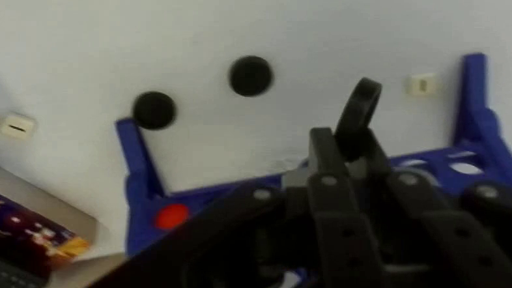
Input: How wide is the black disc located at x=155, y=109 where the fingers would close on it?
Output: Roughly 3.1 cm.
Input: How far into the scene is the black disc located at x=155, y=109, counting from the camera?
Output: Roughly 34.6 cm.
